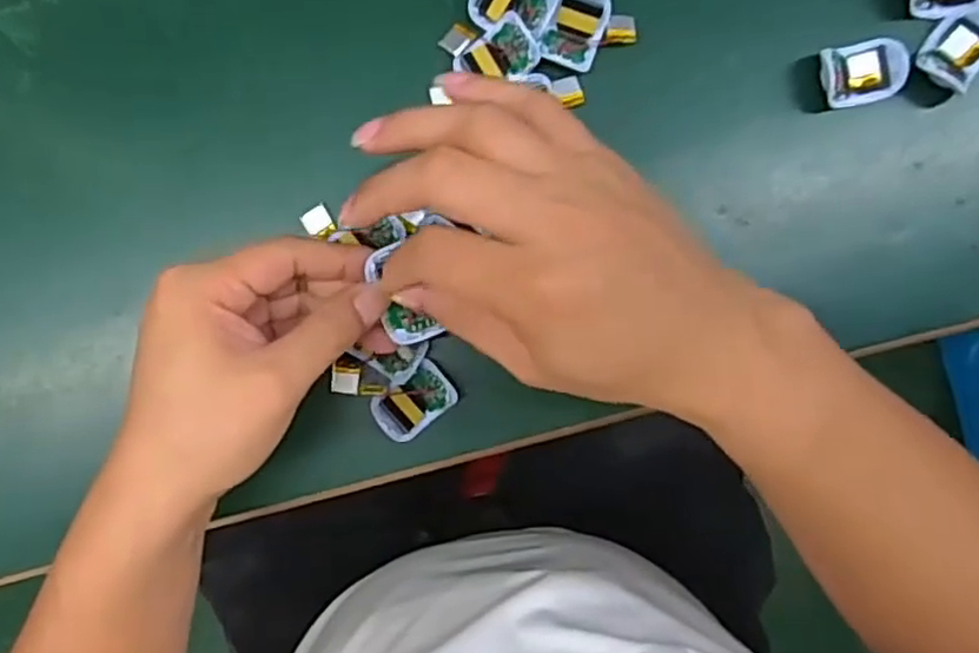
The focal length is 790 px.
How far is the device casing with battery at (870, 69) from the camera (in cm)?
40.9
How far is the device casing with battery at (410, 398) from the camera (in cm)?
41.8
